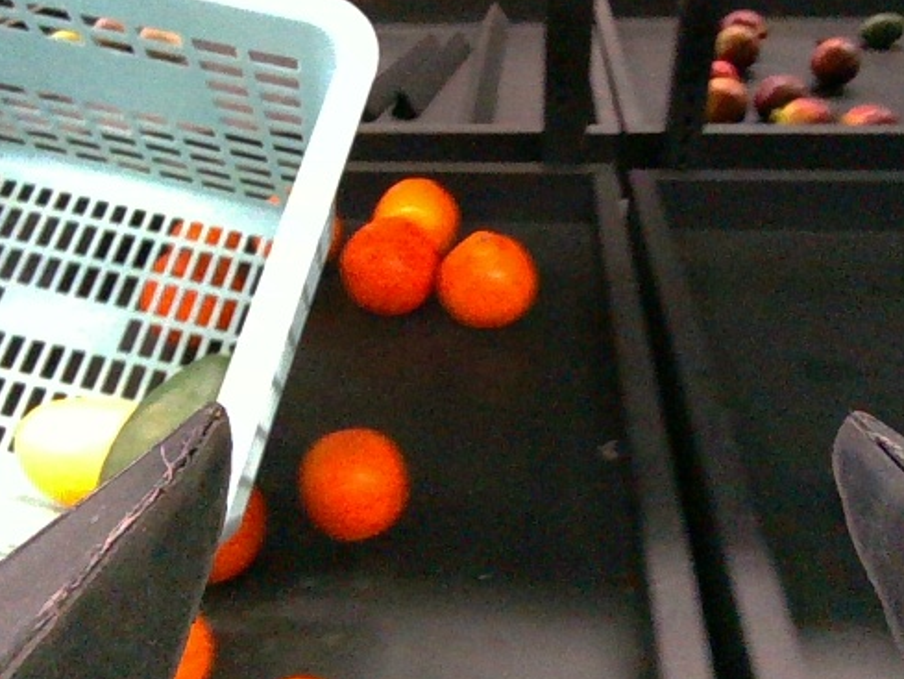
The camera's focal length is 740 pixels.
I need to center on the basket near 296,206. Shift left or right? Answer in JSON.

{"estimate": "left"}

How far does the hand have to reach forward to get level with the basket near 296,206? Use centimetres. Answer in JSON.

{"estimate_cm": 20.1}

